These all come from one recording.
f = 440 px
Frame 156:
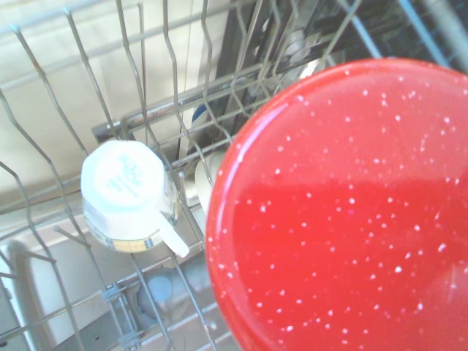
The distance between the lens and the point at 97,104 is fifty-six centimetres.
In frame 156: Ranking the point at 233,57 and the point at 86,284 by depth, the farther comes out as the point at 86,284.
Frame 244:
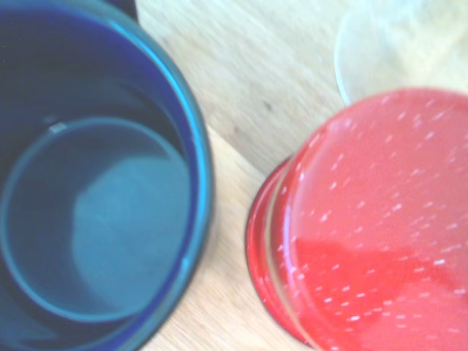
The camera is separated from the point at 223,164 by twenty centimetres.
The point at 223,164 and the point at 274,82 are four centimetres apart.
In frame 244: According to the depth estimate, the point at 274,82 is twenty centimetres from the camera.
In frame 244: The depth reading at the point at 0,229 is nineteen centimetres.
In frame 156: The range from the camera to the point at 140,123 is forty-seven centimetres.
